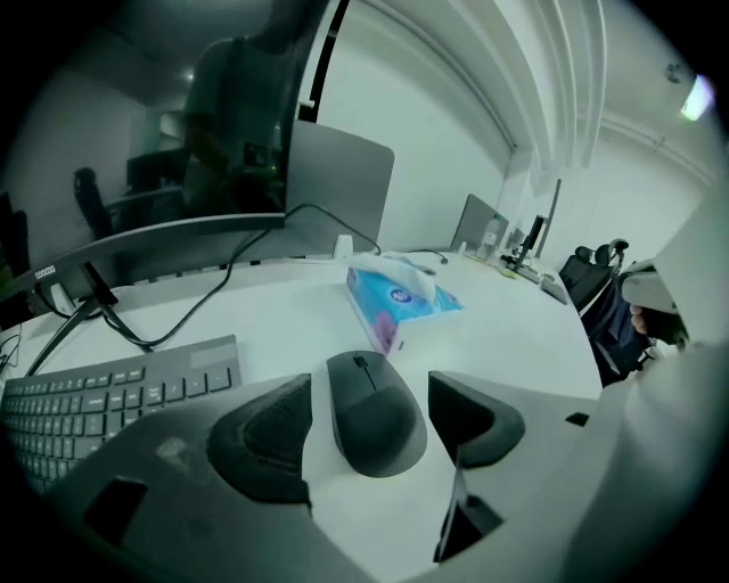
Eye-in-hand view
| pixel x=384, y=276 distance to camera | 19 cm. |
| depth order pixel x=518, y=295 vs pixel x=460, y=310 - farther | Pixel x=518, y=295. |
| pixel x=322, y=254 range from camera | 36 cm. |
| pixel x=444, y=278 camera depth | 42 cm. |
| pixel x=522, y=295 or pixel x=509, y=304 nearer camera | Pixel x=509, y=304. |
